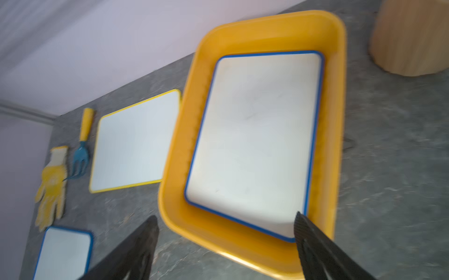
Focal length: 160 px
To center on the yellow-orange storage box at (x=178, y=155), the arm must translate left.
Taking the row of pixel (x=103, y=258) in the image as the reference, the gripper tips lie above it.
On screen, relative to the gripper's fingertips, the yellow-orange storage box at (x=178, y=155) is higher.
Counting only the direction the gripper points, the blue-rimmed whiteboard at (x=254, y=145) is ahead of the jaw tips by 18.8 centimetres.
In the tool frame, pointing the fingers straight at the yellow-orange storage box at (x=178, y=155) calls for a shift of 9.0 centimetres to the left and 7.4 centimetres down.
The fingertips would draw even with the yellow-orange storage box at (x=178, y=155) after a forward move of 18.6 centimetres.
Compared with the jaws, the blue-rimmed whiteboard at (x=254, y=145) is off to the right.
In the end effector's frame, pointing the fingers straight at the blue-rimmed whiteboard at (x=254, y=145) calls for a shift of 5.1 centimetres to the right and 5.4 centimetres down.
